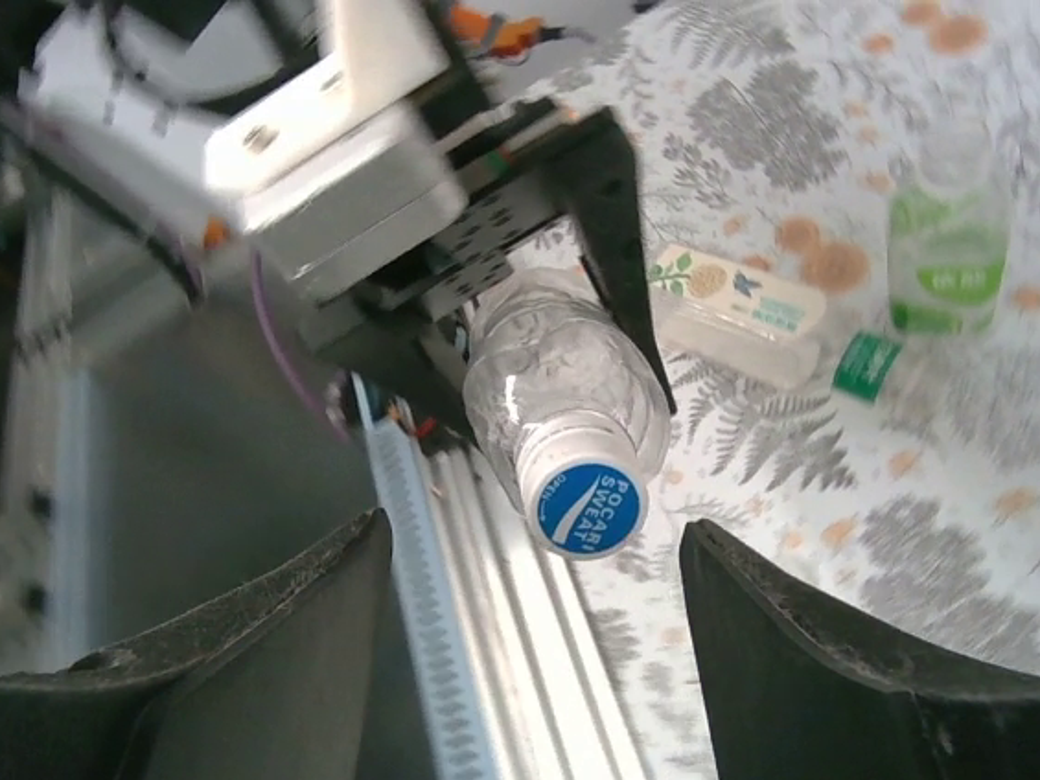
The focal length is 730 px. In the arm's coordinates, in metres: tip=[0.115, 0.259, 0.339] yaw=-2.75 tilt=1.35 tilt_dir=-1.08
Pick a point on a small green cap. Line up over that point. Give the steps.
Small green cap: at (866, 363)
Where the gripper would land: (579, 566)
Offset right in the image: about 0.093 m
Offset up in the image: about 0.184 m
Image right, in the arm's axes = (cos(yaw), sin(yaw)) = (cos(-2.75), sin(-2.75)) = (-0.924, -0.382)
Image up, in the arm's axes = (-sin(yaw), cos(yaw)) = (0.382, -0.924)
Move = offset right * image right + offset up * image up = 0.093 * (-0.924, -0.382) + 0.184 * (0.382, -0.924) = (-0.016, -0.206) m
Target = tip + move = (0.115, 0.259) + (-0.016, -0.206) = (0.099, 0.053) m
Length of the move = sqrt((-0.016)^2 + (-0.206)^2) = 0.207 m
Lined up to begin with (within 0.02 m)? 0.207 >= 0.02, so no
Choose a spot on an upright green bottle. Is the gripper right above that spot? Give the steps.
Upright green bottle: at (948, 230)
Where the gripper would land: (579, 566)
Offset right in the image: about 0.138 m
Offset up in the image: about 0.209 m
Image right, in the arm's axes = (cos(yaw), sin(yaw)) = (cos(-2.75), sin(-2.75)) = (-0.924, -0.382)
Image up, in the arm's axes = (-sin(yaw), cos(yaw)) = (0.382, -0.924)
Move = offset right * image right + offset up * image up = 0.138 * (-0.924, -0.382) + 0.209 * (0.382, -0.924) = (-0.048, -0.246) m
Target = tip + move = (0.115, 0.259) + (-0.048, -0.246) = (0.067, 0.013) m
Length of the move = sqrt((-0.048)^2 + (-0.246)^2) = 0.251 m
Lined up (within 0.02 m)? 0.251 >= 0.02, so no
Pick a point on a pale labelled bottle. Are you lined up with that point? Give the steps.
Pale labelled bottle: at (742, 313)
Where the gripper would land: (579, 566)
Offset right in the image: about 0.029 m
Offset up in the image: about 0.226 m
Image right, in the arm's axes = (cos(yaw), sin(yaw)) = (cos(-2.75), sin(-2.75)) = (-0.924, -0.382)
Image up, in the arm's axes = (-sin(yaw), cos(yaw)) = (0.382, -0.924)
Move = offset right * image right + offset up * image up = 0.029 * (-0.924, -0.382) + 0.226 * (0.382, -0.924) = (0.060, -0.220) m
Target = tip + move = (0.115, 0.259) + (0.060, -0.220) = (0.175, 0.039) m
Length of the move = sqrt(0.060^2 + (-0.220)^2) = 0.228 m
Lined up (within 0.02 m)? 0.228 >= 0.02, so no
